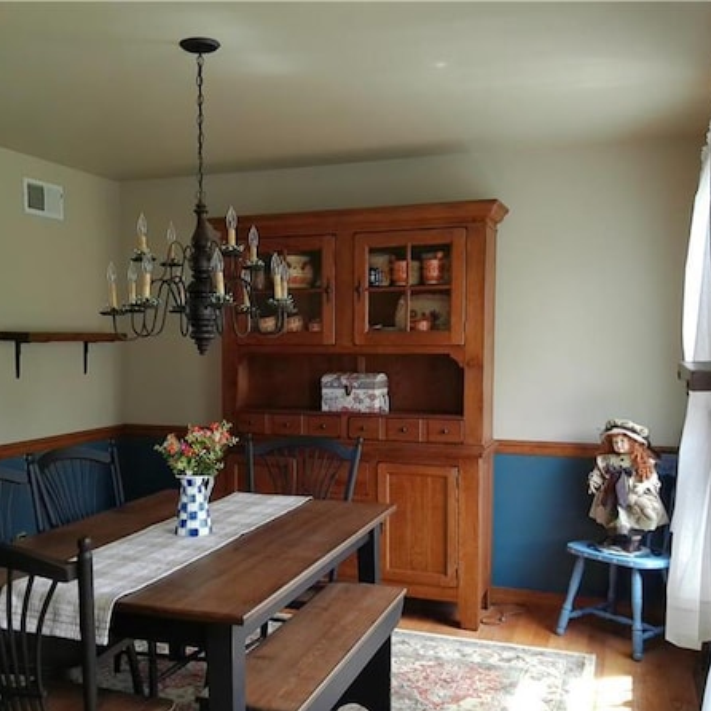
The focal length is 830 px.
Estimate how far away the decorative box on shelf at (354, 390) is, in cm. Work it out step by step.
Edge pixels: (320, 393), (388, 393)
Actual size ≈ 35.8 cm
Apparent size = 388 - 320 = 68 px
Depth = focal length * actual size / apparent size = 830 * 35.8 / 68 = 437.0 cm
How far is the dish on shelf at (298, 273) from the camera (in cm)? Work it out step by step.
Edge pixels: (300, 253), (300, 288)
Actual size ≈ 18.0 cm
Apparent size = 288 - 253 = 35 px
Depth = focal length * actual size / apparent size = 830 * 18.0 / 35 = 426.9 cm
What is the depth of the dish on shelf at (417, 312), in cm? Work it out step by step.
Edge pixels: (394, 312), (450, 312)
Actual size ≈ 27.7 cm
Apparent size = 450 - 394 = 56 px
Depth = focal length * actual size / apparent size = 830 * 27.7 / 56 = 410.6 cm
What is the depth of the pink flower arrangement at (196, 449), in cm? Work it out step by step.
Edge pixels: (155, 450), (238, 437)
Actual size ≈ 27.2 cm
Apparent size = sqrt((238 - 155)^2 + (450 - 437)^2) = 84 px
Depth = focal length * actual size / apparent size = 830 * 27.2 / 84 = 268.8 cm
